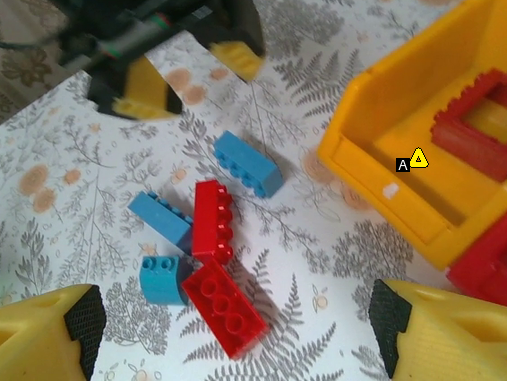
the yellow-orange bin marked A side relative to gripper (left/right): right
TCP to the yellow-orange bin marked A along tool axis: 18.6 centimetres
